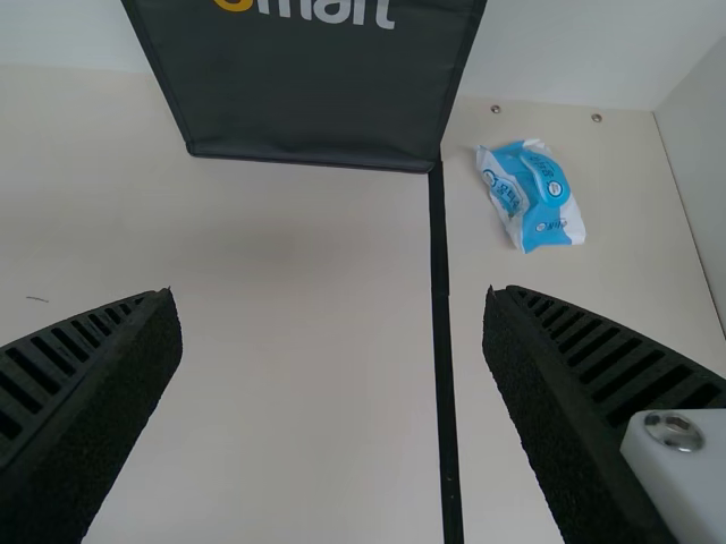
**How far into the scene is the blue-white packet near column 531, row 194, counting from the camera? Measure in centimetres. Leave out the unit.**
46.5

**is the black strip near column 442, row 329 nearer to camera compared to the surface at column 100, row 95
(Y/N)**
Y

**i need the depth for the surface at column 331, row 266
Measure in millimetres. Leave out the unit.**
474

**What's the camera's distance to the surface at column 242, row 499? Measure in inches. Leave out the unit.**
14.8

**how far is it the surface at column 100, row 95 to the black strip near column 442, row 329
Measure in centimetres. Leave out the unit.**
50.4

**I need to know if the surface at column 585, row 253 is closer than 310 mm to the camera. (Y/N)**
N

